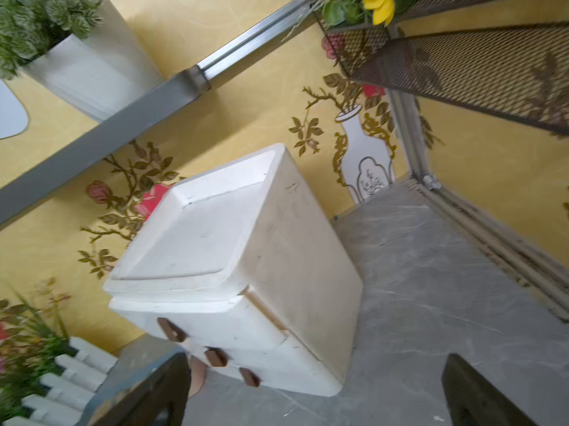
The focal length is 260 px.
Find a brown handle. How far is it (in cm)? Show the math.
Position in the image: (176, 335)
Endpoints: (156, 321), (184, 341)
Size in the image = √((184 − 156)² + (341 − 321)²) = 34 px
Actual size ≈ 4.0 cm
Depth = focal length × actual size ÷ size in the image = 260 × 4.0 ÷ 34 = 30.6 cm
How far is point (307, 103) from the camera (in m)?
0.558
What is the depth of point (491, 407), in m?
0.070
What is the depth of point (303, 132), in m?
0.581
